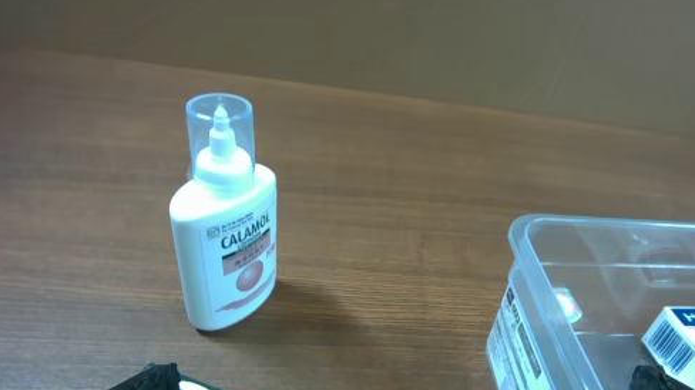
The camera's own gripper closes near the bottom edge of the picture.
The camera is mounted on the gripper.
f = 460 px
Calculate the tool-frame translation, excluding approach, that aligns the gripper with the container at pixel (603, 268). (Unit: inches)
right 4.8, down 3.0

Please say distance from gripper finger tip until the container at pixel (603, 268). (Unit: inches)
8.8

